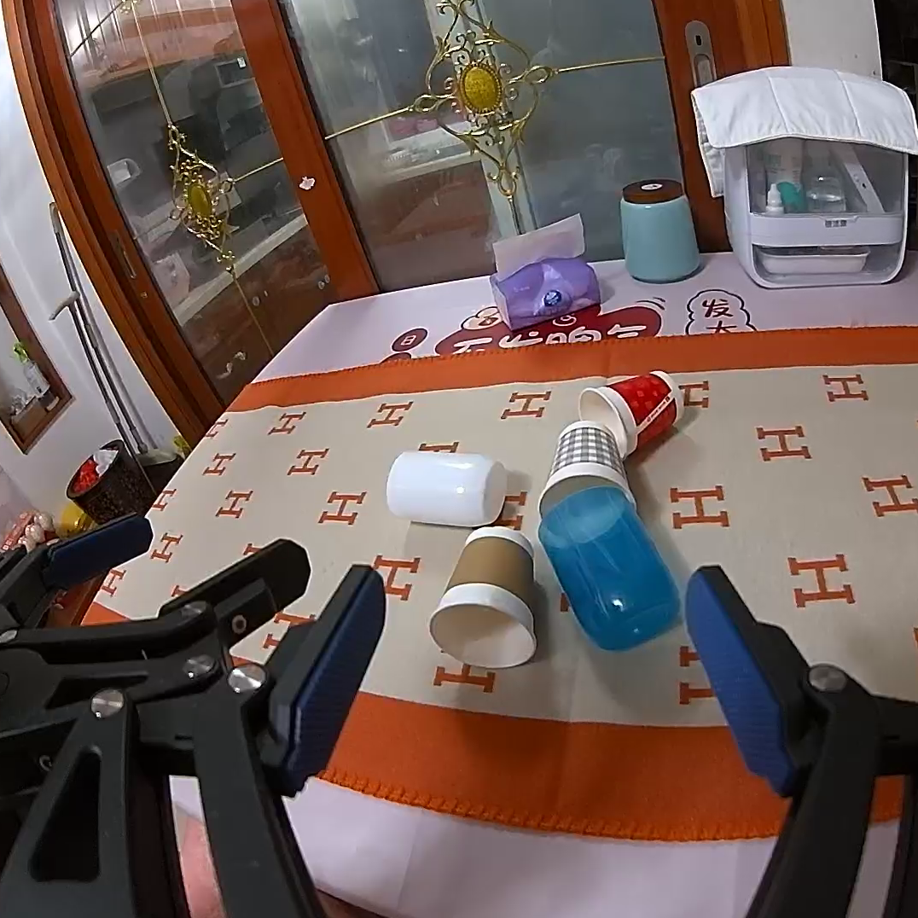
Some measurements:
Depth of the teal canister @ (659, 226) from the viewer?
Estimated at 67.5 cm.
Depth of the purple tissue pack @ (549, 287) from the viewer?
Estimated at 69.0 cm.
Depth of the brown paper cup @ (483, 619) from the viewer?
Estimated at 31.8 cm.
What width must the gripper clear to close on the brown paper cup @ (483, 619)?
That'd be about 6.0 cm.
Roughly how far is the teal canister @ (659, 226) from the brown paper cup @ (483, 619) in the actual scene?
~58.1 cm
